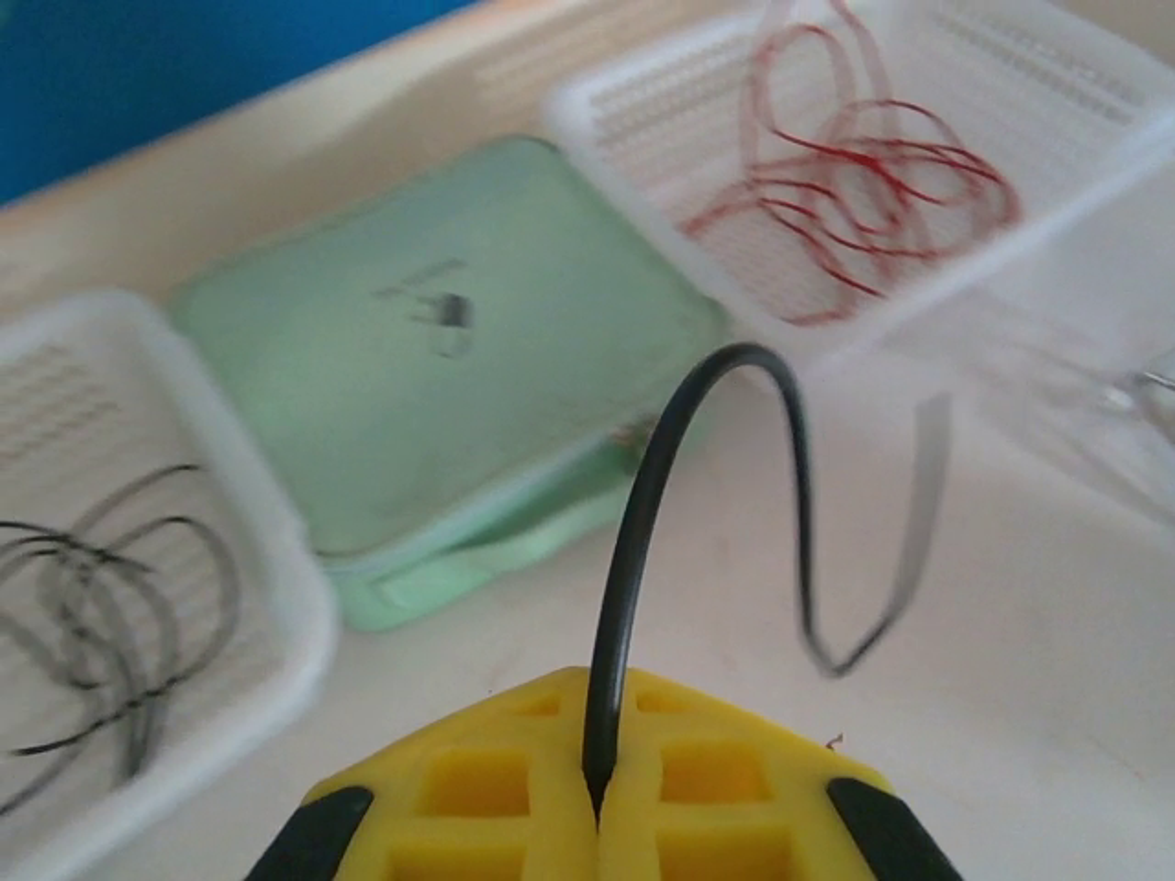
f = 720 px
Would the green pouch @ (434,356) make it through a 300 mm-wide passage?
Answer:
Yes
